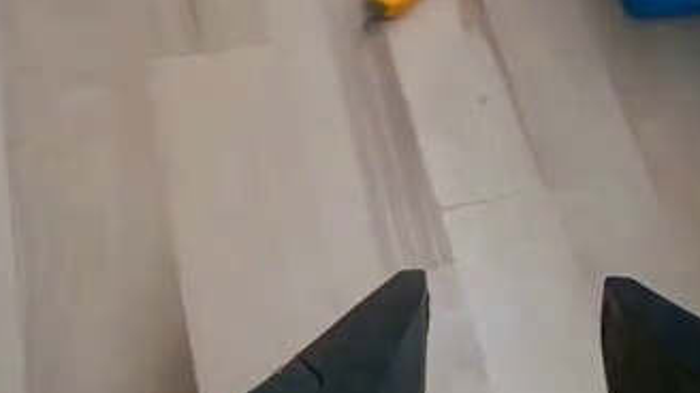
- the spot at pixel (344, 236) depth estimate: 252 millimetres.
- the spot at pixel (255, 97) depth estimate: 268 millimetres.
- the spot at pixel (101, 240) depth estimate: 242 millimetres.
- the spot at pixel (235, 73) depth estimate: 270 millimetres.
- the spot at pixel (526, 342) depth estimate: 245 millimetres.
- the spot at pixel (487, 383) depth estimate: 238 millimetres.
